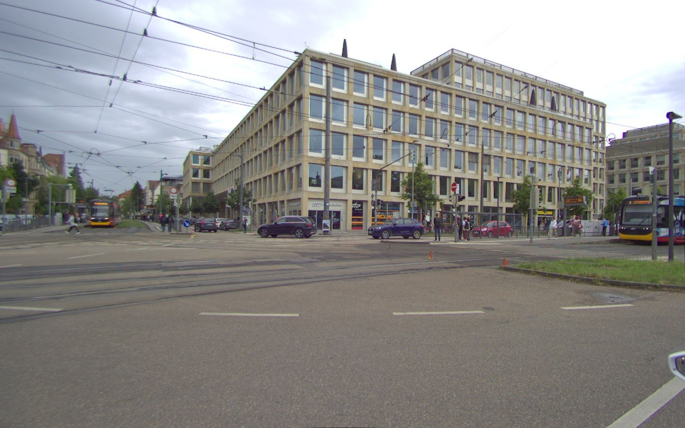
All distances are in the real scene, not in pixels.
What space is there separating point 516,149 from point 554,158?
10062mm

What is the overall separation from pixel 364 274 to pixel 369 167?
34375mm

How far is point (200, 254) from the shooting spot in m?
12.8

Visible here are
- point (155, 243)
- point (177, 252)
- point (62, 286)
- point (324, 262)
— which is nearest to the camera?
point (62, 286)

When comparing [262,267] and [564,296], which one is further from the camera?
[262,267]

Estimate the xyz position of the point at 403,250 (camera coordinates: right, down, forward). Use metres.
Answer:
(2.62, 1.45, 15.72)

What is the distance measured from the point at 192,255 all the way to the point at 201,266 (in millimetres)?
2813

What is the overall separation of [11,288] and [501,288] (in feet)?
31.7

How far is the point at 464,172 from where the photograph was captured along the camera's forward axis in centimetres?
5011

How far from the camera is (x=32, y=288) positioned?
678 cm

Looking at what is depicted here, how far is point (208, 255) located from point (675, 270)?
13.4 m

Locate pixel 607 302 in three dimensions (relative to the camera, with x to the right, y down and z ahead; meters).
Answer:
(4.64, 1.46, 6.21)

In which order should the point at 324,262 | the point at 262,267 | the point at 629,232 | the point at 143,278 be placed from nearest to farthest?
the point at 143,278 < the point at 262,267 < the point at 324,262 < the point at 629,232

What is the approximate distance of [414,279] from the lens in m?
8.30

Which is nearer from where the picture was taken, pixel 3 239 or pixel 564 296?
pixel 564 296

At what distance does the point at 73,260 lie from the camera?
10.7 meters

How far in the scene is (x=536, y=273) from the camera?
9412 mm

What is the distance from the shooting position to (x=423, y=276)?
8.60 m

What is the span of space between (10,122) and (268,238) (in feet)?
308

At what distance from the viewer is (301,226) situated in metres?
26.1

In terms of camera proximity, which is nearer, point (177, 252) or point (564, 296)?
point (564, 296)

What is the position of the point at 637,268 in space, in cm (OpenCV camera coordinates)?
(742, 125, 891)

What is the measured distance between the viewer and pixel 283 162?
1717 inches
